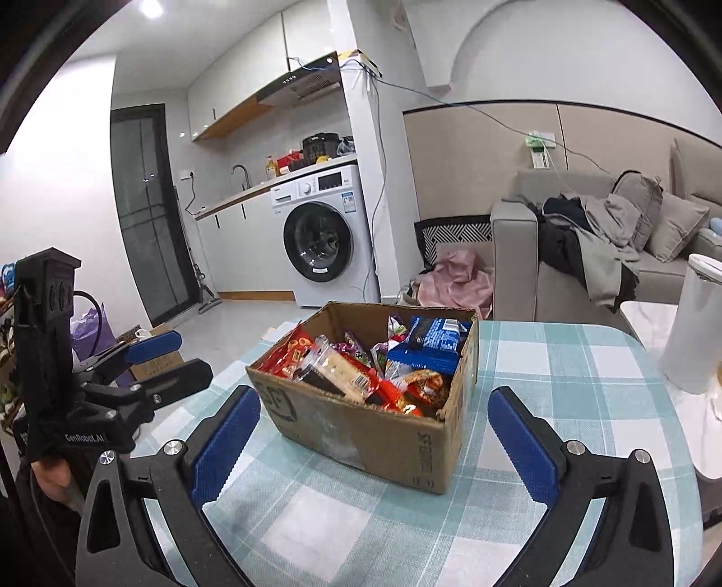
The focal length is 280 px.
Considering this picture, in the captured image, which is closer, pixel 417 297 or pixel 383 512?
pixel 383 512

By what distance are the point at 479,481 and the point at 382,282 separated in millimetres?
1564

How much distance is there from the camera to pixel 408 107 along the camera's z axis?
5.362ft

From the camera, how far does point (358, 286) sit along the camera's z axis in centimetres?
176.0

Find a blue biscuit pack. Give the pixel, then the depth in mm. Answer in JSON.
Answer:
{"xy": [432, 342], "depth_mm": 233}

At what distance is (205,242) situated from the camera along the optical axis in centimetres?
247.5

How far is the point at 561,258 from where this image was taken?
89.9 centimetres

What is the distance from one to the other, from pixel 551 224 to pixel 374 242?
1.002 metres

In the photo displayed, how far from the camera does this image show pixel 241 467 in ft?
0.855

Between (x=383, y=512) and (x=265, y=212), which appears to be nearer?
(x=383, y=512)

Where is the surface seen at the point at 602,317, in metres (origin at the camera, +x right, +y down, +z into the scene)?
(0.982, 0.022, 0.888)

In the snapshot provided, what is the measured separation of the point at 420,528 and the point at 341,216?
1594 millimetres

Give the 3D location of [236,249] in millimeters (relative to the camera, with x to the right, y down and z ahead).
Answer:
(-1273, -584, 2293)

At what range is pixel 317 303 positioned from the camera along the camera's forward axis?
1.985 m

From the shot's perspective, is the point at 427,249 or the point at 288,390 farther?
the point at 427,249

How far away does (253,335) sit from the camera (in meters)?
1.806

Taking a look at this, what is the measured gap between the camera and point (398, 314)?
12.69 inches

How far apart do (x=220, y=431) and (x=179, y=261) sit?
3002 millimetres
